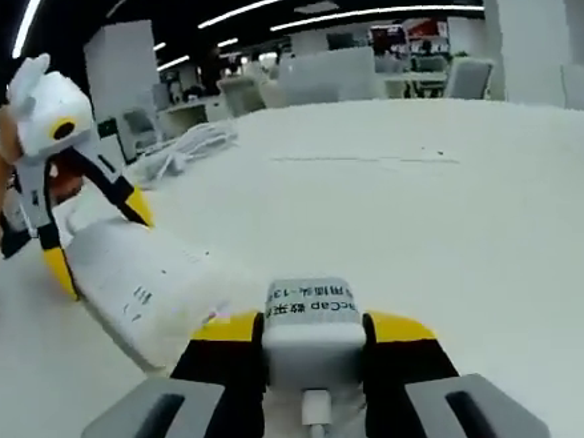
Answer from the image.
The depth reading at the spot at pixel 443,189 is 244 millimeters.
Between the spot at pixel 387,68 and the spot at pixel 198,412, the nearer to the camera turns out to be the spot at pixel 198,412.
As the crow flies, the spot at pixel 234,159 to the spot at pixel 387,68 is 3244 millimeters.
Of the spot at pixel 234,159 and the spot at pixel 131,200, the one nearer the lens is the spot at pixel 131,200.
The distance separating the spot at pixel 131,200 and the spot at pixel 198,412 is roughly 252 millimeters.
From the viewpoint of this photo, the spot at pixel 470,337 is 112 millimeters away.
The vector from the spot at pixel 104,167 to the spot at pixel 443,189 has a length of 340 millimeters.
